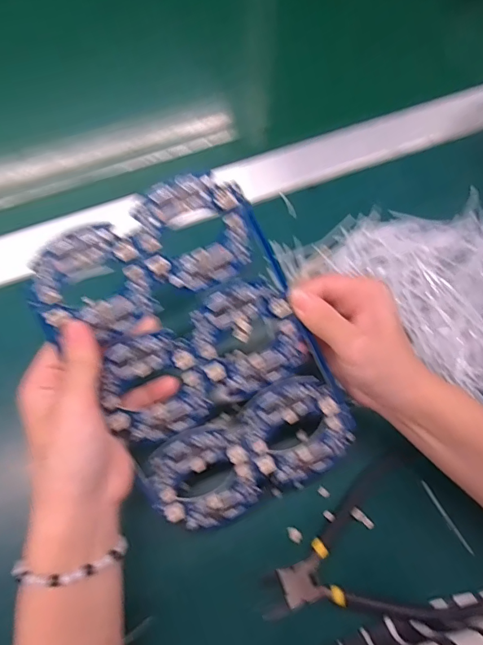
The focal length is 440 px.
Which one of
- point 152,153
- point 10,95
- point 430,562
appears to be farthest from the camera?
point 10,95

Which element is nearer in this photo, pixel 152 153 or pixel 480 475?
pixel 480 475

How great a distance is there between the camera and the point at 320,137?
911 millimetres

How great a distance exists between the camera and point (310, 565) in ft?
0.977

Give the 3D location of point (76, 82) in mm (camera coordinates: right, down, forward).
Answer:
(-375, -544, 995)

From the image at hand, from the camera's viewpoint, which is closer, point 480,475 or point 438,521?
point 480,475

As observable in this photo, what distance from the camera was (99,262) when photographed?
25.2 centimetres

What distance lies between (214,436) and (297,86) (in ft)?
2.658

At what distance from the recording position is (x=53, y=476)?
0.220 meters

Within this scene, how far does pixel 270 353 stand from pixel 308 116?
781 millimetres

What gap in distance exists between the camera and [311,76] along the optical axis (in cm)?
83.2

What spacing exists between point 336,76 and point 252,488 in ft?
2.540

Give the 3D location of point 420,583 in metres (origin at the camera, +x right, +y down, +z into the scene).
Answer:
(0.127, 0.185, 0.310)

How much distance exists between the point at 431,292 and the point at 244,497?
22.4cm

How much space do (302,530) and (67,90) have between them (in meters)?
1.066

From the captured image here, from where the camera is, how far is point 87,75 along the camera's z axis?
0.991 m

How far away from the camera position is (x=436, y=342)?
1.159 ft

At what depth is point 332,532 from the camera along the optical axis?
31.2cm

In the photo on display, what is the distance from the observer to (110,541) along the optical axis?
0.806ft

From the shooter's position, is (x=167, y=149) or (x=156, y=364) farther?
(x=167, y=149)

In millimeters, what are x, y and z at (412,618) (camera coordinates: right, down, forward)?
(115, 198, 294)

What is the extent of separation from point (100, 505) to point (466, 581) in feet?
0.852

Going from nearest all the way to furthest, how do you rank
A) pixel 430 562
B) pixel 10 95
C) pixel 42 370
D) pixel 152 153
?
pixel 42 370
pixel 430 562
pixel 152 153
pixel 10 95
